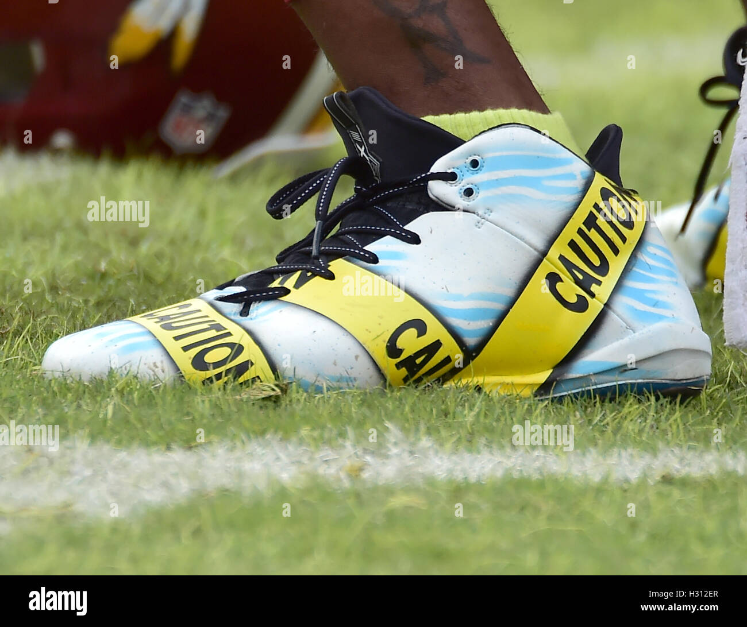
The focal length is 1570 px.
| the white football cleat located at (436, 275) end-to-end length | 0.30 metres |
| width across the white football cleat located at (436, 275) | 0.13 metres |
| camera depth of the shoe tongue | 0.74 metres |
